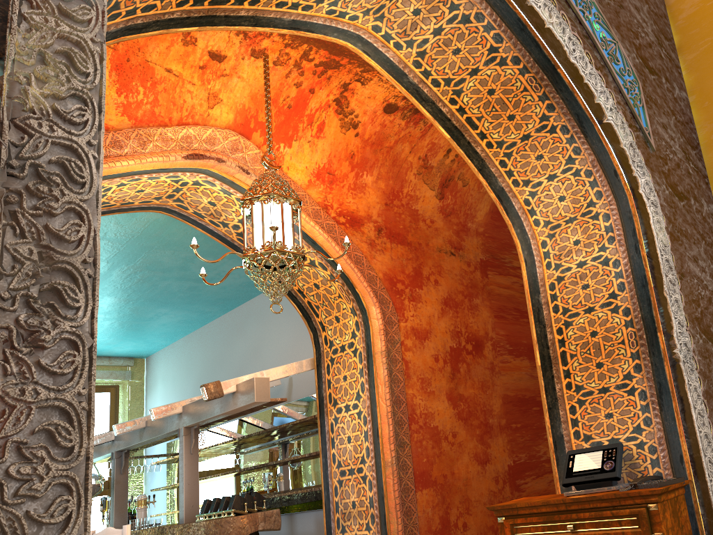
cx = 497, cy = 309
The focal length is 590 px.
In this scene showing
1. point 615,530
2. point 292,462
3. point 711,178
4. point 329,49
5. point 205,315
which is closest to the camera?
point 615,530

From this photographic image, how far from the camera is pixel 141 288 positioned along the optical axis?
27.1ft

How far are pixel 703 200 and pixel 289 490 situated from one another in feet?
20.9

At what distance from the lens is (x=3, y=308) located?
4.33ft

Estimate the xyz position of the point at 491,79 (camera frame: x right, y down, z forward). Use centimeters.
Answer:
(-9, -170, 438)

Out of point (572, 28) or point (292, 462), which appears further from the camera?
point (292, 462)

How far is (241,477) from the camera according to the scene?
8.90m

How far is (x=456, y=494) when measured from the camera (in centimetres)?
672

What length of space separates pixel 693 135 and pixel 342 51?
3.67 meters

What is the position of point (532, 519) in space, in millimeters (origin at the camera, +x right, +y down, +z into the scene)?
(267, 1531, 4339)

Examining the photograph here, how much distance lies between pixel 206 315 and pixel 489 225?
16.6 feet

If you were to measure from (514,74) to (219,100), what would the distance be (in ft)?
9.33

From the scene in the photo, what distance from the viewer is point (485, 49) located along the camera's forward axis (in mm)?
4198

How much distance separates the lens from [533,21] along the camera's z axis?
13.3 feet

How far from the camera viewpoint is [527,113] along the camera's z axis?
453 centimetres

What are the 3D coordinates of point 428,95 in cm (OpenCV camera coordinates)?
(-58, -165, 458)

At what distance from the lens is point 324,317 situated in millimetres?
6913

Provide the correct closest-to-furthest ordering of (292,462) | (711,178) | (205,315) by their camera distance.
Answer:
1. (711,178)
2. (292,462)
3. (205,315)

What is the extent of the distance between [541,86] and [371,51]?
4.14ft

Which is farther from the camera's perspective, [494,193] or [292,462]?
[292,462]

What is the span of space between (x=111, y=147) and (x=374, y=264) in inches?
106

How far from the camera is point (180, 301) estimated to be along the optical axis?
8.99 metres

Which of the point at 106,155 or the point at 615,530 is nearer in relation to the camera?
the point at 615,530
